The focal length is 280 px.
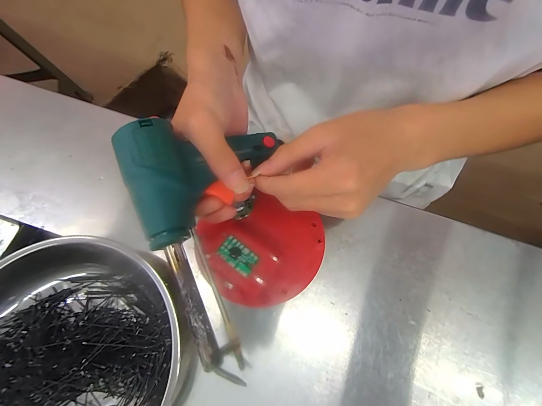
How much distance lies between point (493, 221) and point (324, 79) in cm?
128.8

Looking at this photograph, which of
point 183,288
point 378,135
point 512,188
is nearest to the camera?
point 183,288

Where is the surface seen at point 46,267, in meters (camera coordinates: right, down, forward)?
(-0.199, 0.057, 0.248)

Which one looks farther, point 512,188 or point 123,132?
point 512,188

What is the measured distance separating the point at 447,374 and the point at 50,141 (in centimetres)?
46.2

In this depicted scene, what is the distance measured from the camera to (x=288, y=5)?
239 mm

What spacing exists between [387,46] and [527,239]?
121.8cm

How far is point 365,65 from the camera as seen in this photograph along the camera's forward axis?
0.886ft

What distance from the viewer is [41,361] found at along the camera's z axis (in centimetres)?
21.5

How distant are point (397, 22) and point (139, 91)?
867mm

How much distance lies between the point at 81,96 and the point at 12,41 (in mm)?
250

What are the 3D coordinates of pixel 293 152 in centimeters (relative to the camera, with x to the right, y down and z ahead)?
(1.8, -4.0, 21.9)

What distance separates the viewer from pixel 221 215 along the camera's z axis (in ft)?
0.742

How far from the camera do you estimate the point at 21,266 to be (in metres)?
0.240

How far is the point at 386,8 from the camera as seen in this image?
8.30 inches

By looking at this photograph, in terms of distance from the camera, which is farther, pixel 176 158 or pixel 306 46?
pixel 306 46

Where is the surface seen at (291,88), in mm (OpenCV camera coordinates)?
(24, -139, 339)

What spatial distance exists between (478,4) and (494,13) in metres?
0.013

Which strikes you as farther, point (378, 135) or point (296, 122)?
point (296, 122)

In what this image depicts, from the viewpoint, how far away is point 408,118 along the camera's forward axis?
0.711 ft

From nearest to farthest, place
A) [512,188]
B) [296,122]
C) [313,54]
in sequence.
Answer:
[313,54]
[296,122]
[512,188]

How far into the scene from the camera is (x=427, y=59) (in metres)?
0.245

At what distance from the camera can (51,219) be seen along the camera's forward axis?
286 mm
